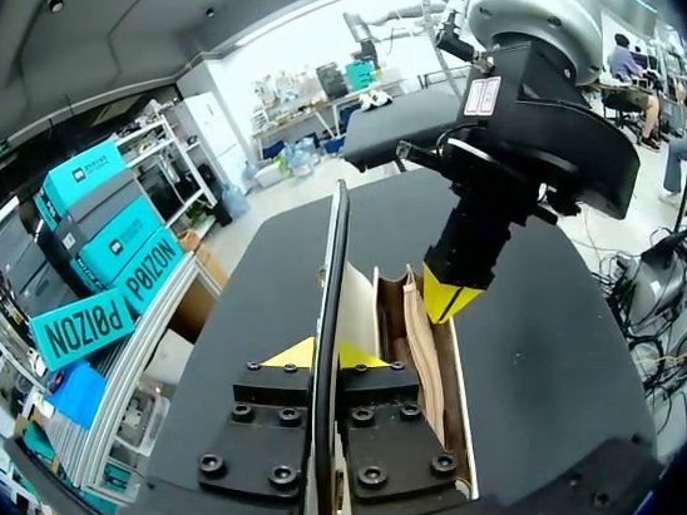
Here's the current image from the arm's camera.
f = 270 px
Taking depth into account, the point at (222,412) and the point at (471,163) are 0.421 metres apart.
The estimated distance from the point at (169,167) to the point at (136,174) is 0.610 metres.
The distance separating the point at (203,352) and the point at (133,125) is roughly 3.457 metres.
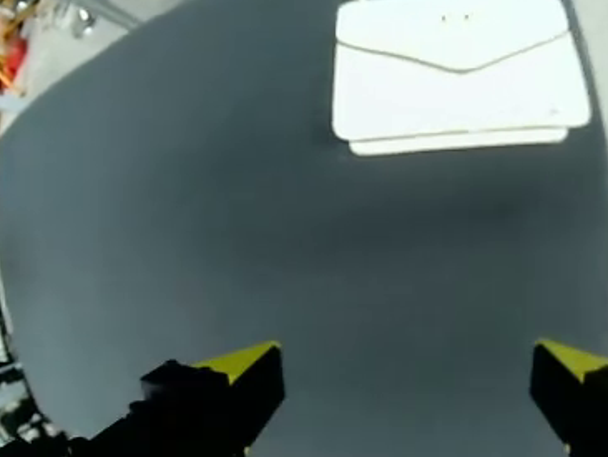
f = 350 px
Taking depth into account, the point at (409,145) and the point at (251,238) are 0.178 metres apart.
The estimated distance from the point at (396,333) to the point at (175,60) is 0.401 metres.
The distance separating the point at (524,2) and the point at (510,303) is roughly 0.265 metres.
